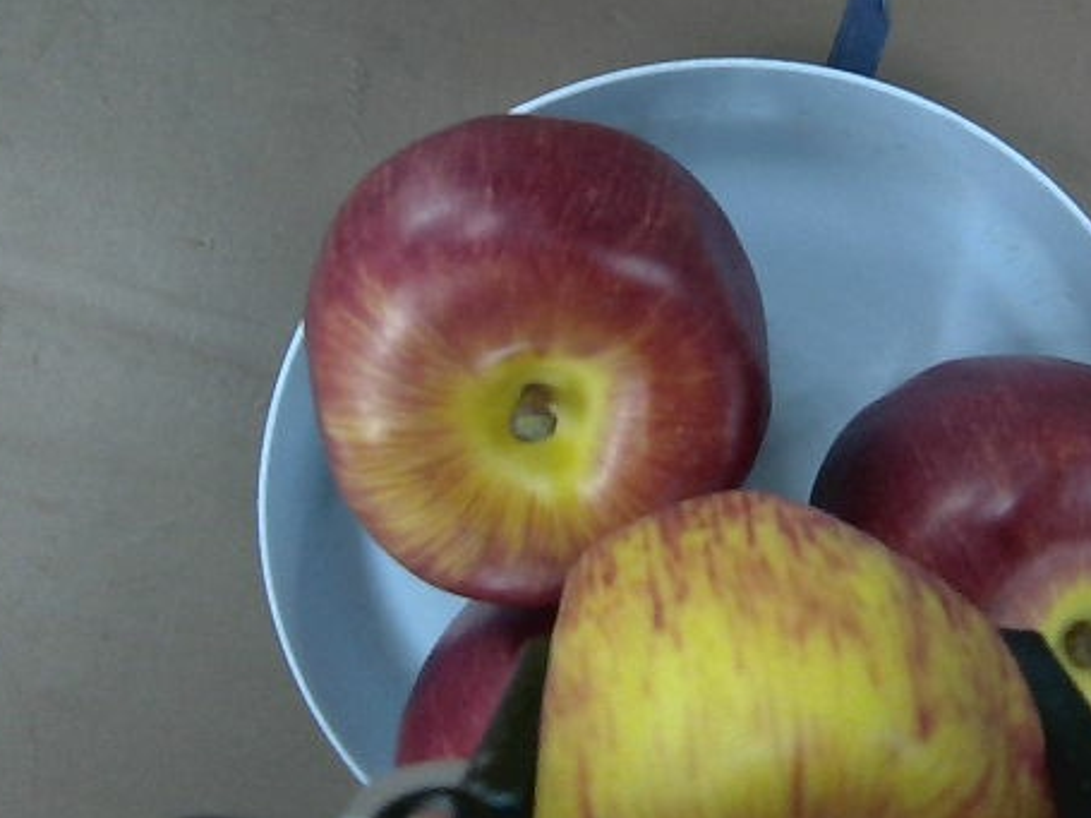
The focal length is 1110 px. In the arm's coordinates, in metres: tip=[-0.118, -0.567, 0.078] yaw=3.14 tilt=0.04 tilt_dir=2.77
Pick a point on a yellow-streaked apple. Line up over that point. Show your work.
Yellow-streaked apple: pixel (790, 696)
Where the gripper would land: (742, 519)
Error right in the image ≈ -0.004 m
Error up in the image ≈ 0.026 m (as if seen from straight overhead; perspective puts the point's pixel below the landing spot)
Image right, in the arm's axes = (cos(yaw), sin(yaw)) = (cos(3.14), sin(3.14)) = (-1.000, 0.002)
Image up, in the arm's axes = (-sin(yaw), cos(yaw)) = (-0.002, -1.000)
Move = error right * image right + error up * image up = -0.004 * (-1.000, 0.002) + 0.026 * (-0.002, -1.000) = (0.004, -0.026) m
Goal = tip + move = (-0.118, -0.567) + (0.004, -0.026) = (-0.114, -0.593) m
Length of the move = sqrt(0.004^2 + (-0.026)^2) = 0.026 m
Lined up before moving (within 0.02 m)? 0.026 >= 0.02, so no
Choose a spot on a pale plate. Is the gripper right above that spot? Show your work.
Pale plate: pixel (984, 226)
Where the gripper would land: (742, 519)
Error right in the image ≈ 0.047 m
Error up in the image ≈ 0.062 m
Image right, in the arm's axes = (cos(yaw), sin(yaw)) = (cos(3.14), sin(3.14)) = (-1.000, 0.002)
Image up, in the arm's axes = (-sin(yaw), cos(yaw)) = (-0.002, -1.000)
Move = error right * image right + error up * image up = 0.047 * (-1.000, 0.002) + 0.062 * (-0.002, -1.000) = (-0.047, -0.062) m
Goal = tip + move = (-0.118, -0.567) + (-0.047, -0.062) = (-0.165, -0.629) m
Length of the move = sqrt((-0.047)^2 + (-0.062)^2) = 0.078 m
Lined up (within 0.02 m)? 0.078 >= 0.02, so no
